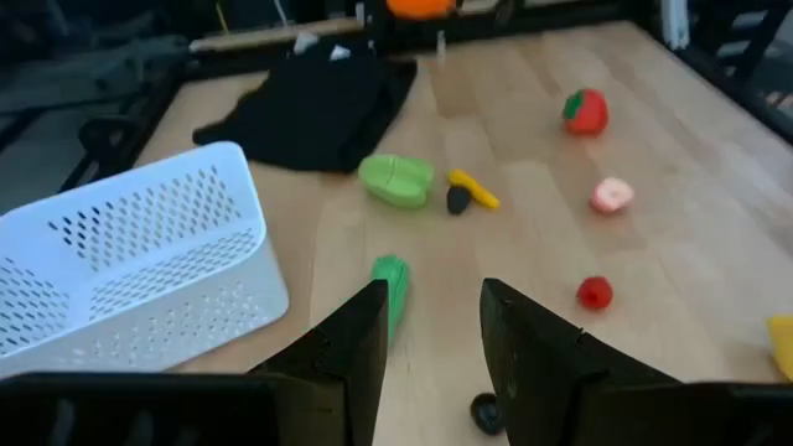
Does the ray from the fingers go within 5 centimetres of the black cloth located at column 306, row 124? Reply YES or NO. NO
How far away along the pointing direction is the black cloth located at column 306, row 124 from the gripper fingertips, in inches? 15.5
